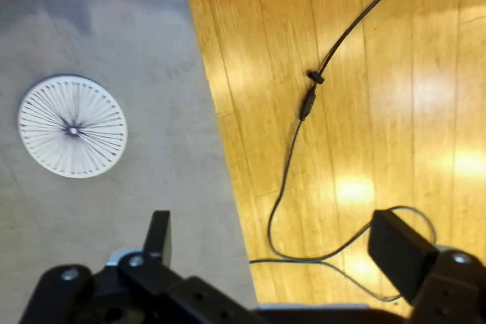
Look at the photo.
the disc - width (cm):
10.5
